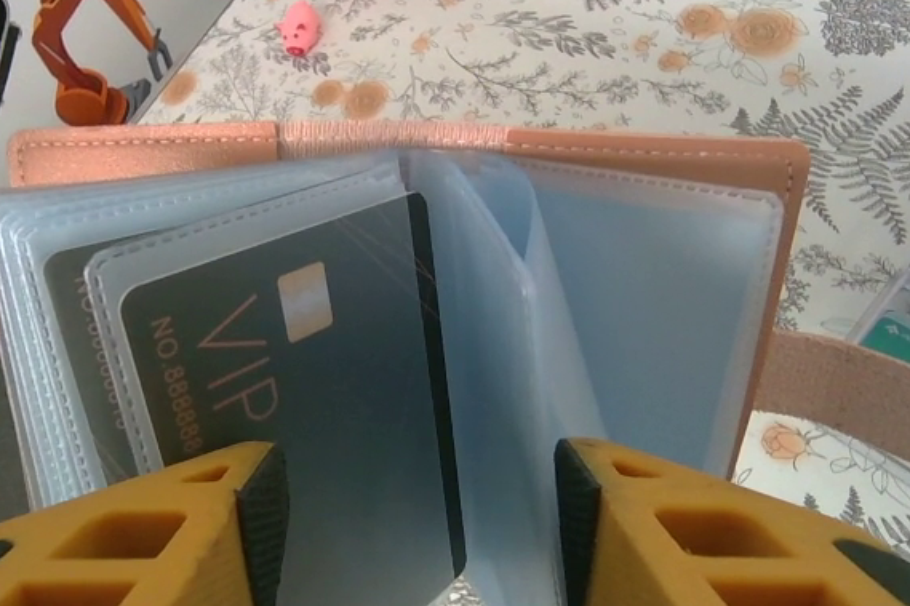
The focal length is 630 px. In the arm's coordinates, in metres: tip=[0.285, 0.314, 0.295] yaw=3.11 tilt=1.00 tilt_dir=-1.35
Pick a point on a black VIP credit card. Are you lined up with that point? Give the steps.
Black VIP credit card: pixel (304, 390)
Going straight down, the gripper lands at: (475, 494)
Offset right in the image ≈ -0.017 m
Offset up in the image ≈ 0.012 m
Image right, in the arm's axes = (cos(yaw), sin(yaw)) = (cos(3.11), sin(3.11)) = (-1.000, 0.032)
Image up, in the arm's axes = (-sin(yaw), cos(yaw)) = (-0.032, -1.000)
Move = offset right · image right + offset up · image up = -0.017 · (-1.000, 0.032) + 0.012 · (-0.032, -1.000) = (0.017, -0.013) m
New position = tip + move = (0.285, 0.314) + (0.017, -0.013) = (0.302, 0.301) m
Length of the move = √(0.017² + (-0.013)²) = 0.021 m
Lined up (within 0.02 m)? 0.021 ≥ 0.02, so no
